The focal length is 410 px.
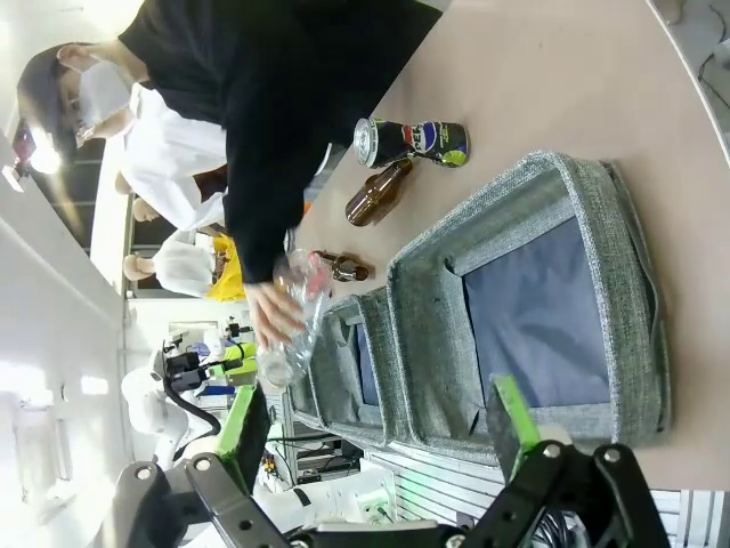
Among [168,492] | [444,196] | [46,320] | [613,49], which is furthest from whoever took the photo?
[46,320]

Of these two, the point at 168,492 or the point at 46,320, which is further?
the point at 46,320

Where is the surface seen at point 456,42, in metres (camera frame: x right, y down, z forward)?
(0.121, -0.318, 0.478)

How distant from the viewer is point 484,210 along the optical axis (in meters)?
0.351

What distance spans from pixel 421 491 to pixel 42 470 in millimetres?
2879

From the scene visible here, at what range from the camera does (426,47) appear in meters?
0.552

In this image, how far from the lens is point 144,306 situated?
17.435ft

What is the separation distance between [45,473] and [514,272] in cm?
332.2

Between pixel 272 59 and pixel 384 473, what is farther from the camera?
pixel 384 473

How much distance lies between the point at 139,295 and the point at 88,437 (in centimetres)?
256.6

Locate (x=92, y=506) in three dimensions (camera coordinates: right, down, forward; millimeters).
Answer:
(-2559, 2103, 2850)

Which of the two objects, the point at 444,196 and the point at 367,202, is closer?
the point at 444,196

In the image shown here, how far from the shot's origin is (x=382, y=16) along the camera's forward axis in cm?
60.2

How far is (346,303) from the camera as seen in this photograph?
61.4 centimetres

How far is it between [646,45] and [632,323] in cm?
22.2

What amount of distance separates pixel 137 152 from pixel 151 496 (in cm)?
125.8

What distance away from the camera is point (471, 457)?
37.0 centimetres

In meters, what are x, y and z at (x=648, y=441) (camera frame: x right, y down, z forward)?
(0.219, 0.123, 0.250)

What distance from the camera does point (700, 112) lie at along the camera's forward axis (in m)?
0.205

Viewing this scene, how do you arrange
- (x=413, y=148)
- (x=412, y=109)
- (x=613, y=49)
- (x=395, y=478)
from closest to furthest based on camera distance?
(x=613, y=49) < (x=413, y=148) < (x=412, y=109) < (x=395, y=478)

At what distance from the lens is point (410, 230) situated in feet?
2.036

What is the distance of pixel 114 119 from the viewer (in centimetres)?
102.8

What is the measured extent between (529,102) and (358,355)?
0.569 m
